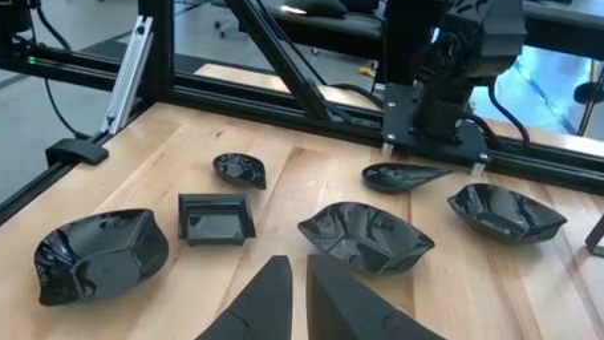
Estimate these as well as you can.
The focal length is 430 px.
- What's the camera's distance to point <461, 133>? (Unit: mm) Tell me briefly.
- Maybe 555 millimeters.
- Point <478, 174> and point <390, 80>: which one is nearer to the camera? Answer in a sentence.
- I'd say point <478, 174>.
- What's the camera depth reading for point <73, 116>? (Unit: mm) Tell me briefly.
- 2068 millimeters.
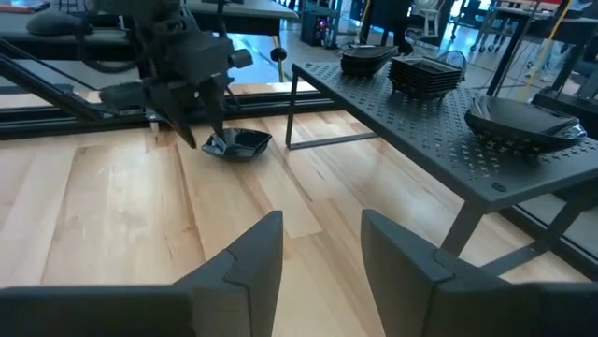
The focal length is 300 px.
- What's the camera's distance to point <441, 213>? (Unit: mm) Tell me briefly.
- Maybe 405 millimeters.
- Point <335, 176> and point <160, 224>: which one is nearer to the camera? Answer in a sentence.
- I'd say point <160, 224>.
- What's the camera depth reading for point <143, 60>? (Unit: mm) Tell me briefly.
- 337 millimeters.
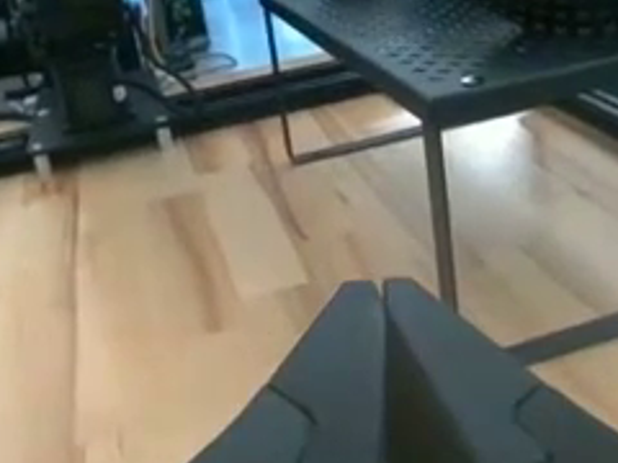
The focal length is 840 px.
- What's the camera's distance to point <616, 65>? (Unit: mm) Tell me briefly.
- Maybe 336 millimeters.
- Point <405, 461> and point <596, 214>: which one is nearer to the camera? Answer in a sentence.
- I'd say point <405, 461>.
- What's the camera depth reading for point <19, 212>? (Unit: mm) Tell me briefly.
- 650 millimeters.
